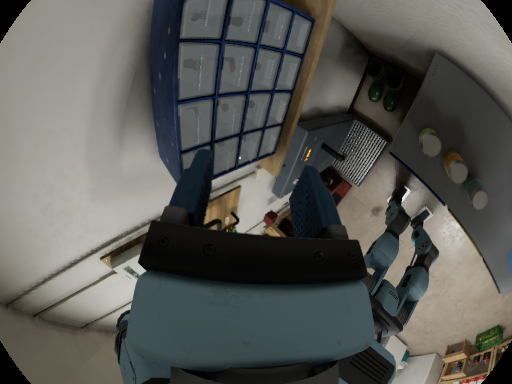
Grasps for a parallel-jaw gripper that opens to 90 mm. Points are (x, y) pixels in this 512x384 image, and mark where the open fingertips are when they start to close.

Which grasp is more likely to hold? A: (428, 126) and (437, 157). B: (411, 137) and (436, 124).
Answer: A

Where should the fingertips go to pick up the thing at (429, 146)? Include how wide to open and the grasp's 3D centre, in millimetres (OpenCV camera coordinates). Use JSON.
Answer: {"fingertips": [[418, 150], [441, 135]], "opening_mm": 86, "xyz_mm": [460, -130, 296]}

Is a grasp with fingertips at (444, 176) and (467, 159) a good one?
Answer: Yes

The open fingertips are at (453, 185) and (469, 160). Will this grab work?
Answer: Yes

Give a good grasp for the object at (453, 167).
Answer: [[445, 177], [466, 159]]

